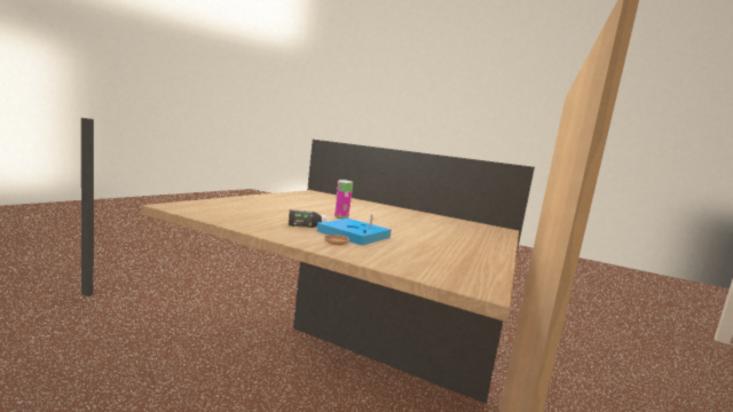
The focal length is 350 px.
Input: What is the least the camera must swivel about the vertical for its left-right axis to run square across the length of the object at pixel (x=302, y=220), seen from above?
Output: Approximately 75°
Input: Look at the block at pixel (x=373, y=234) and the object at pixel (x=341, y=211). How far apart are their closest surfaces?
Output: Approximately 4 inches
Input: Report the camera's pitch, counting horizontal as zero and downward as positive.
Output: Approximately 9°
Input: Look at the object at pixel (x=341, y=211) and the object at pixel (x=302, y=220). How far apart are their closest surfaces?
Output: Approximately 6 inches
